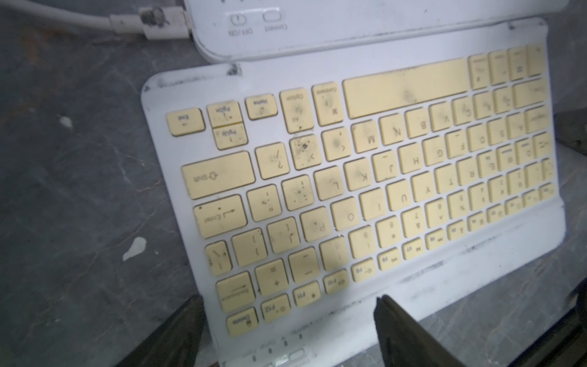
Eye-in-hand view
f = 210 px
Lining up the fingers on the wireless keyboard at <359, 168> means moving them 36 mm to the right and 47 mm up.
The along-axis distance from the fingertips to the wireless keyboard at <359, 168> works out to 38 mm.
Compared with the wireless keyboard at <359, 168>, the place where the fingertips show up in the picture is lower.
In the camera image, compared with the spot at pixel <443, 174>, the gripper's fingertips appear lower.
